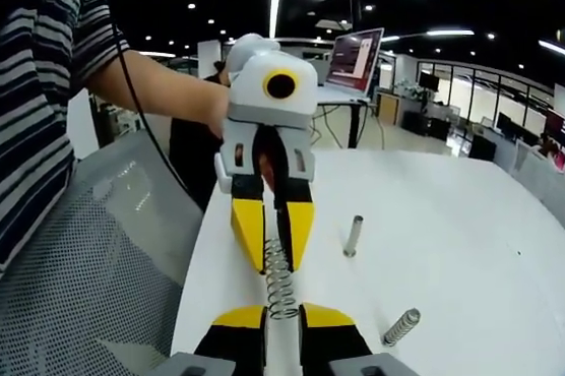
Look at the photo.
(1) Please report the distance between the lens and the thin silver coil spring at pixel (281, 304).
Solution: 4.7 in.
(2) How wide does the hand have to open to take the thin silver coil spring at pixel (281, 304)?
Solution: 0.6 in.
